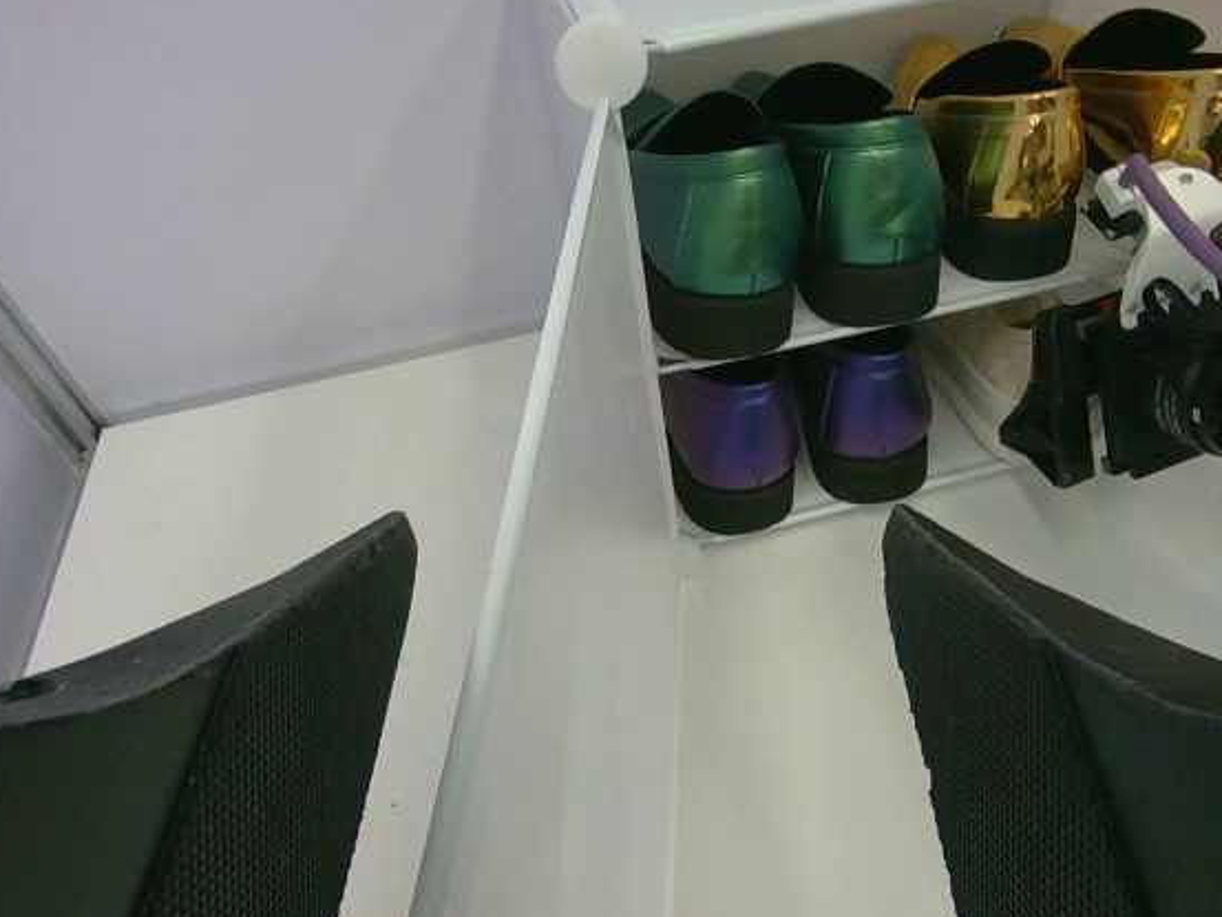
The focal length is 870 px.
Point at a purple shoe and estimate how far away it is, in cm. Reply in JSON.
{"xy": [867, 409], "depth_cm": 51.9}
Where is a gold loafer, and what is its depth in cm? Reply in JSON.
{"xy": [1004, 122], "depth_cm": 45.1}
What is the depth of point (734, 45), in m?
0.53
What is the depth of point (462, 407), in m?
0.68
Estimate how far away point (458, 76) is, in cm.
62.0
